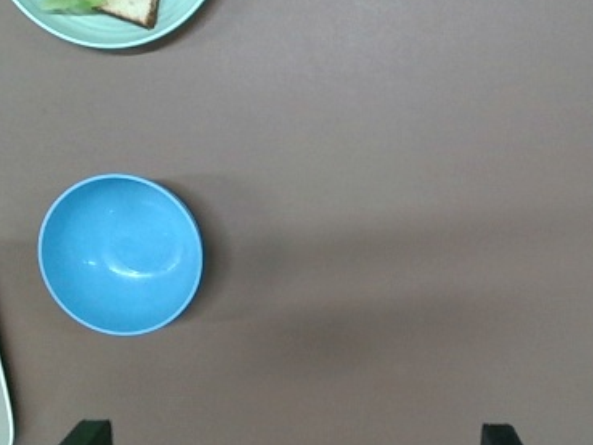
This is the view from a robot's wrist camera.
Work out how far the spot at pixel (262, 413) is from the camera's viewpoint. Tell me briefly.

Measured from the camera, the spot at pixel (262, 413) is 58.8 centimeters away.

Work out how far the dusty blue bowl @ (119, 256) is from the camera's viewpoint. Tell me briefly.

Measured from the camera, the dusty blue bowl @ (119, 256) is 55.9 centimeters away.

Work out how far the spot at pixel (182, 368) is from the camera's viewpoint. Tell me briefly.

Measured from the camera, the spot at pixel (182, 368) is 58.7 centimeters away.

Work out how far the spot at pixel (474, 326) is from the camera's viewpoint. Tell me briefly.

Measured from the camera, the spot at pixel (474, 326) is 55.3 centimeters away.

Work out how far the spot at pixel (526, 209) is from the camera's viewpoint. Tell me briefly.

Measured from the camera, the spot at pixel (526, 209) is 52.9 centimeters away.

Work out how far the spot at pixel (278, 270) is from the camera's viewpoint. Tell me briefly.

Measured from the camera, the spot at pixel (278, 270) is 56.1 centimeters away.

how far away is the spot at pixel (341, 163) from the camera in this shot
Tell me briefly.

From where the picture was taken, the spot at pixel (341, 163) is about 53.7 centimeters away.

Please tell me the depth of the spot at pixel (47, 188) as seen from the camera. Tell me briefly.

The spot at pixel (47, 188) is at a depth of 56.7 centimeters.

